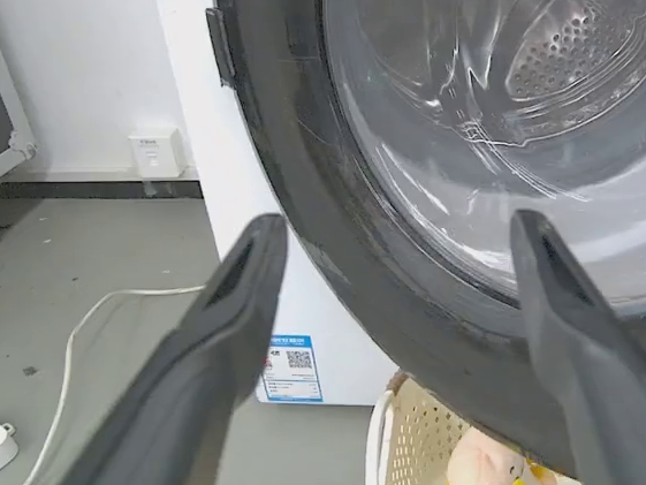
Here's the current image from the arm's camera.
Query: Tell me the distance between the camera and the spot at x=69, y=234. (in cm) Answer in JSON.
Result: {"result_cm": 124}
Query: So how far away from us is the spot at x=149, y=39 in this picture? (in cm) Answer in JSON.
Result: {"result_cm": 109}
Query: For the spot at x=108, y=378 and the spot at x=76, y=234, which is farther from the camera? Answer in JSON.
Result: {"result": "spot at x=76, y=234"}
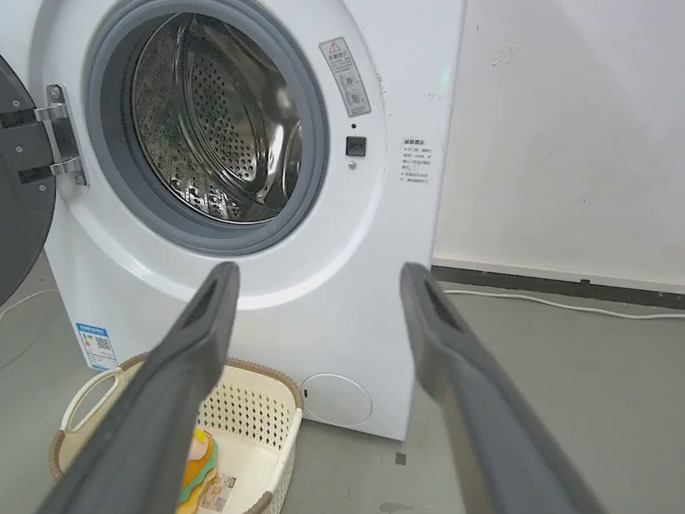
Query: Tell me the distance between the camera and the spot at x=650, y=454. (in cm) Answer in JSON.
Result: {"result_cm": 67}
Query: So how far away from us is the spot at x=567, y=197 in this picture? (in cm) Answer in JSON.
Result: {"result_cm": 95}
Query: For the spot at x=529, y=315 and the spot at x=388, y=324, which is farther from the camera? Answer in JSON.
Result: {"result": "spot at x=529, y=315"}
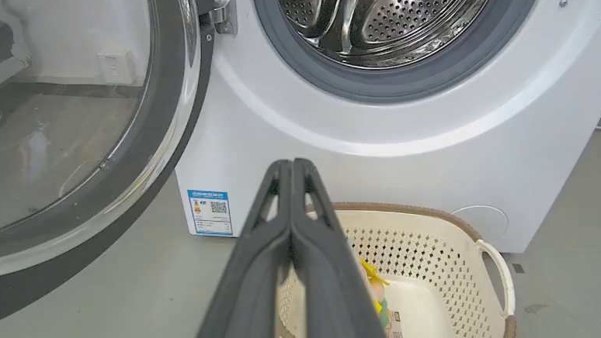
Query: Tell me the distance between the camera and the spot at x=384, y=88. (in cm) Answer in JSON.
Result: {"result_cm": 52}
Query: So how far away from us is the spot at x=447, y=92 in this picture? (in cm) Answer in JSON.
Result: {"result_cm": 51}
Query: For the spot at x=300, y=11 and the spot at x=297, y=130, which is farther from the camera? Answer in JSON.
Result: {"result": "spot at x=300, y=11"}
